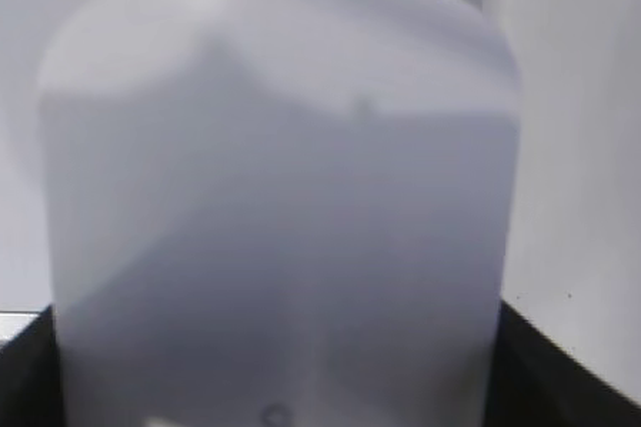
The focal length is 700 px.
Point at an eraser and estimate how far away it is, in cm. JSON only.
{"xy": [279, 239], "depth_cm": 9.4}
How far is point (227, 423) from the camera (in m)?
0.101
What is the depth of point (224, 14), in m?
0.089
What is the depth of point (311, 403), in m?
0.100
